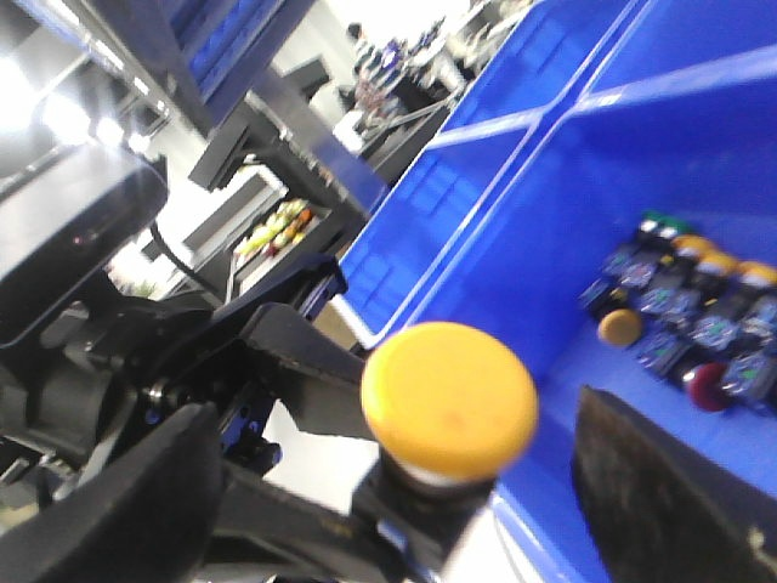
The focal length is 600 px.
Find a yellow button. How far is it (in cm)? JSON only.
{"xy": [449, 400], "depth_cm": 12.6}
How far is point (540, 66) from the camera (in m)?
1.080
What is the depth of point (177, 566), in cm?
9.4
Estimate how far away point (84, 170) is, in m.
0.192
